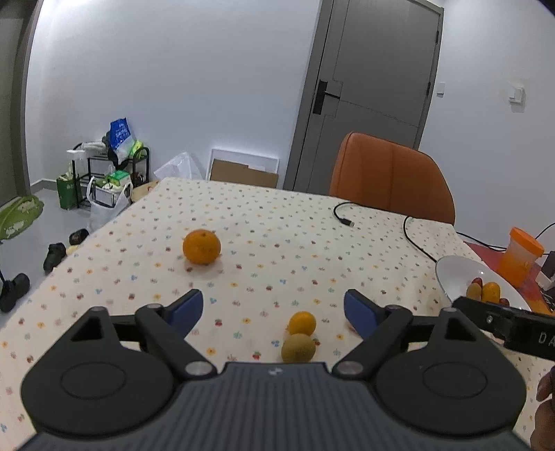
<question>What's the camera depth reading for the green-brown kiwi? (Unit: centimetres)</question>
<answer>about 18.2 cm</answer>
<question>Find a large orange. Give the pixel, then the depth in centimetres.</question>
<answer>x=201, y=246, 26.7 cm</answer>
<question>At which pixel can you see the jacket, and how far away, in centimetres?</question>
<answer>not in frame</answer>
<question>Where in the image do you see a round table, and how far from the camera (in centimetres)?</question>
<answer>can't see any round table</answer>
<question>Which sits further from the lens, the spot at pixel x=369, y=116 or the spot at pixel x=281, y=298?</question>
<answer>the spot at pixel x=369, y=116</answer>
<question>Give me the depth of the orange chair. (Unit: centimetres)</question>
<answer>about 69.3 cm</answer>
